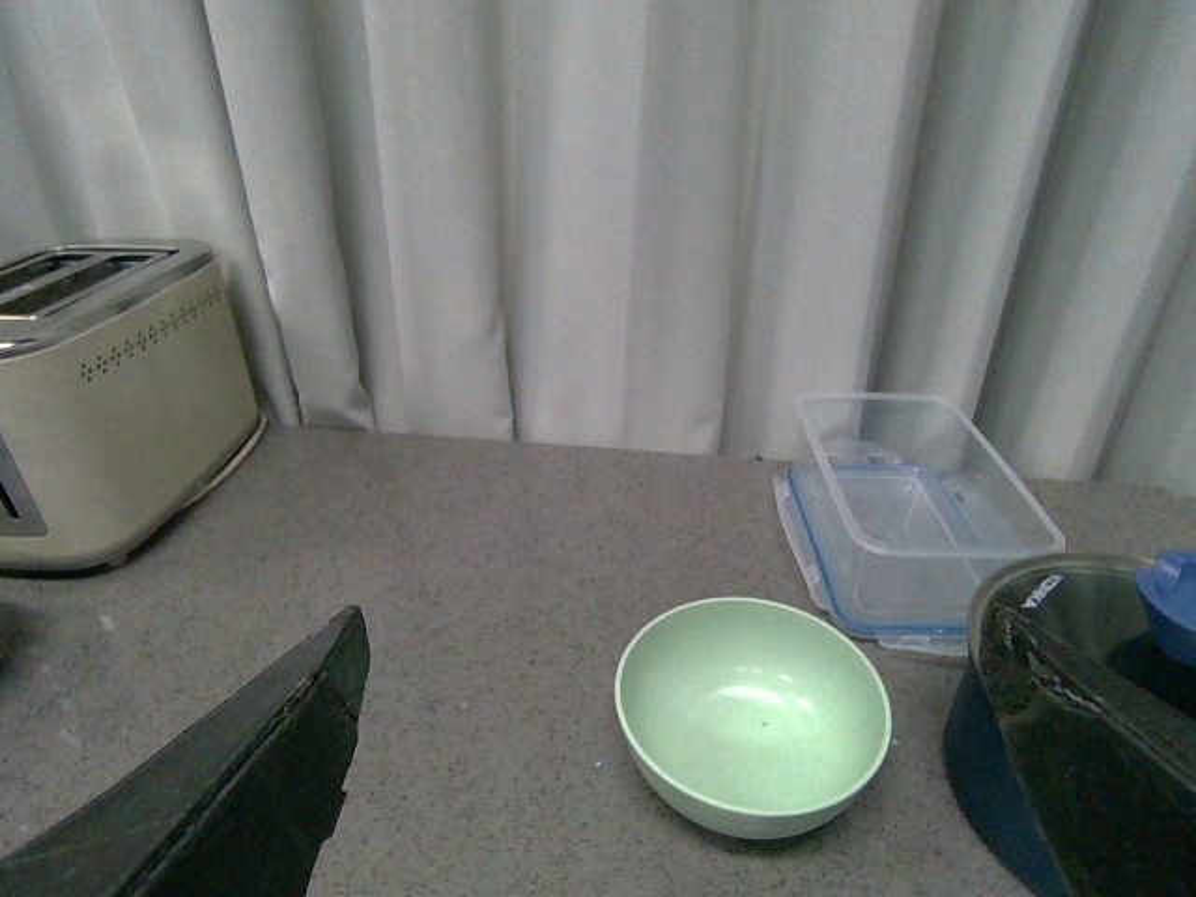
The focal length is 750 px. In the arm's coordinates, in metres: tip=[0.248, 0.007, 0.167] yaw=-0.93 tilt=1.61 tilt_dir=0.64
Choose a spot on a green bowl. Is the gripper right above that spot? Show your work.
Green bowl: at (754, 711)
Where the gripper would land: below the image
Gap right in the image ≈ 0.073 m
Gap up in the image ≈ 0.226 m
Image right, in the arm's axes = (cos(yaw), sin(yaw)) = (cos(-0.93), sin(-0.93)) = (0.598, -0.802)
Image up, in the arm's axes = (-sin(yaw), cos(yaw)) = (0.802, 0.598)
Move = gap right × image right + gap up × image up = 0.073 × (0.598, -0.802) + 0.226 × (0.802, 0.598) = (0.225, 0.077) m
Goal = tip + move = (0.248, 0.007) + (0.225, 0.077) = (0.473, 0.084) m
Length of the move = √(0.225² + 0.077²) = 0.238 m
Lined up (within 0.02 m)? 0.238 ≥ 0.02, so no
